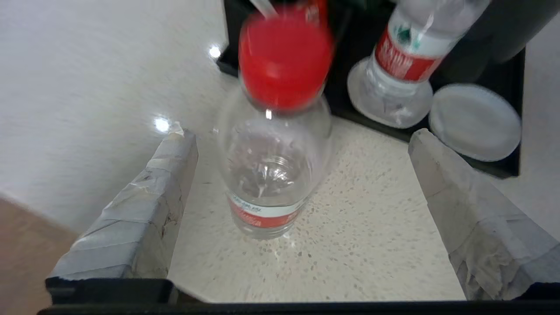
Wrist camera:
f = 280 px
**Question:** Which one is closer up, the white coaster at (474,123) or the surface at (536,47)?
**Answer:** The white coaster at (474,123)

